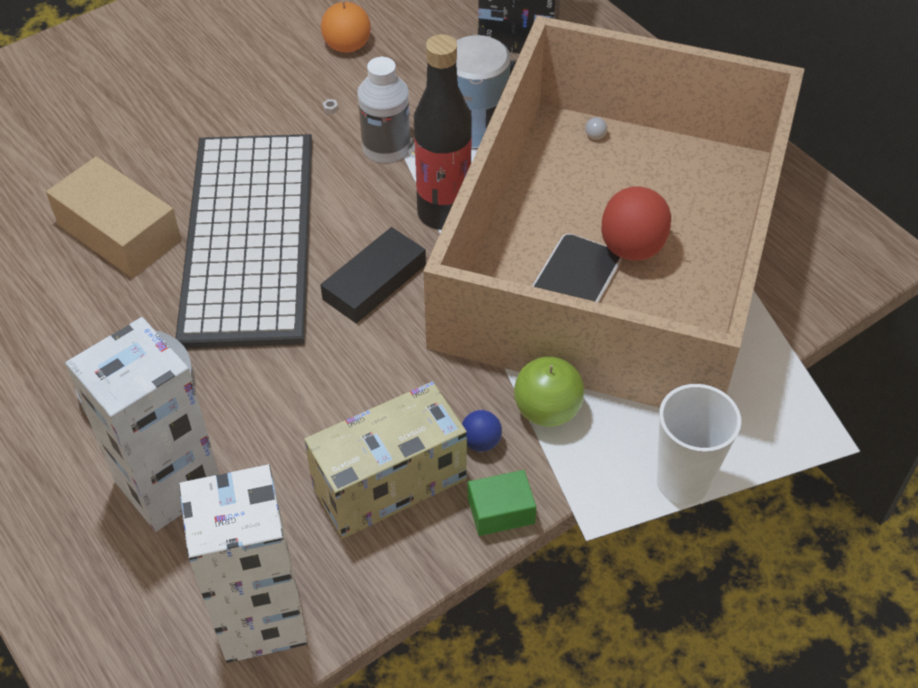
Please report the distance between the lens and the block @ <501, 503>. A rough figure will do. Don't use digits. One hundred thirteen centimetres
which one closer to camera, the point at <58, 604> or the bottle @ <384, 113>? The point at <58, 604>
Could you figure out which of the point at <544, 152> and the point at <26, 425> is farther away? The point at <544, 152>
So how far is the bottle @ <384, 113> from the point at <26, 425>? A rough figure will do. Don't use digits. Fifty centimetres
